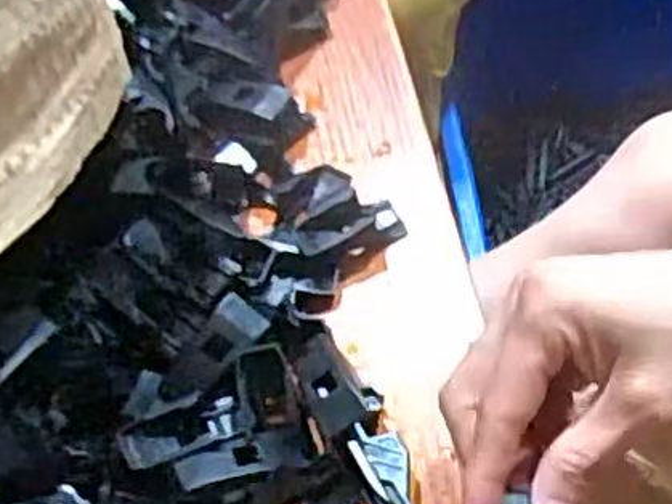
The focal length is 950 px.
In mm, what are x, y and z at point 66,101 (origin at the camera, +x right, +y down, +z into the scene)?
(-74, -41, 308)

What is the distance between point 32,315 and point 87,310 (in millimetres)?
15

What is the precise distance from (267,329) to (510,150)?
709mm

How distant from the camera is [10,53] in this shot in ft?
0.911

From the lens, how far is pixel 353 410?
12.45 inches

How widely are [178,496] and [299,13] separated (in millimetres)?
222

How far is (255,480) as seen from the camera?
1.036 feet

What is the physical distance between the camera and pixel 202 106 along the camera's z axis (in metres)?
0.412

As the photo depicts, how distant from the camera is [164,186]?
14.41 inches

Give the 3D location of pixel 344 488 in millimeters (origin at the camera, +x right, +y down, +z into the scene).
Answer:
(3, 79, 317)

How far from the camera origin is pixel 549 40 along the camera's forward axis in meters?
0.962

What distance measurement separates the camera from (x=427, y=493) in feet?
1.041

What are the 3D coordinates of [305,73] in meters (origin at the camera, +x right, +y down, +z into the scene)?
(-0.009, -0.074, 0.433)

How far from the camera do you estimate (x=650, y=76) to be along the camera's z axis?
1.000m

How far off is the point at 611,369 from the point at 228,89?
21.4cm

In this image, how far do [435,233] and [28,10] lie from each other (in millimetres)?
161

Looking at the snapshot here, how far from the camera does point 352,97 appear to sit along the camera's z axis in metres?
0.422
